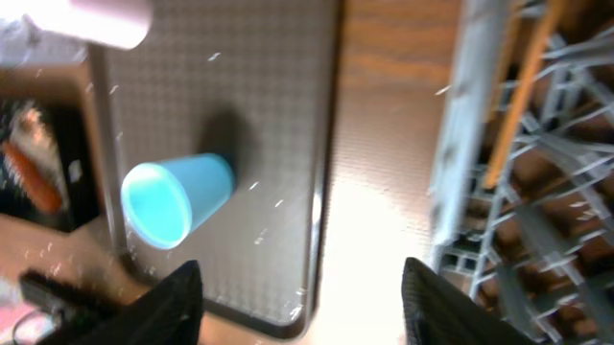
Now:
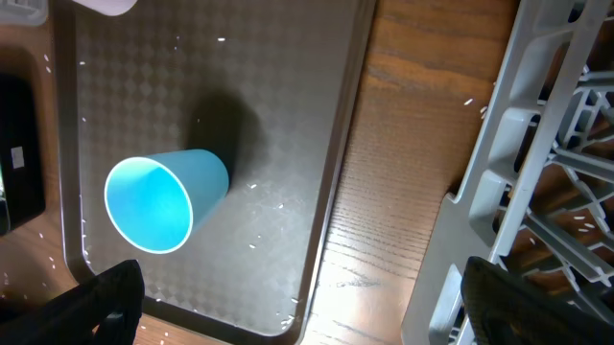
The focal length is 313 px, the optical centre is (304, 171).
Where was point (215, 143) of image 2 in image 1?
[219, 148]
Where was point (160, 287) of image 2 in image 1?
hidden
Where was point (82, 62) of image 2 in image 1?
[113, 88]
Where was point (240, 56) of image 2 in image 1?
[231, 69]
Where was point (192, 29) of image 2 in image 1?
[191, 50]
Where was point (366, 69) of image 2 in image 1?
[340, 69]
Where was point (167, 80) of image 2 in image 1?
[176, 97]
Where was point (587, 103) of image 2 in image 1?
[562, 81]
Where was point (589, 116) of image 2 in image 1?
[565, 94]
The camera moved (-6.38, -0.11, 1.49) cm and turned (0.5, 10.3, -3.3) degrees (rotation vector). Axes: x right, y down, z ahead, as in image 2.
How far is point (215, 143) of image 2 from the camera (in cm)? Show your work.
Match in image 1: (219, 148)
Lens distortion: small
Without the rotation = (219, 148) rotated by (-0.5, -10.3, 3.3) degrees = (156, 142)
Shift in x = 156 − 215 = -59 px
Pixels from centre = 156 − 304 = -148 px
Depth = (focal length × move right − pixels from centre × move ahead) ÷ shift = (313 × (-6.38) − (-148) × 1.49) ÷ (-59) = (-1996.94 − (-220.52)) ÷ (-59) = -1776.42 ÷ (-59) = 30.1 cm
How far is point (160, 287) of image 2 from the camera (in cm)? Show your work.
Match in image 1: hidden, so can't triangulate
Depth ≈ 36.0 cm
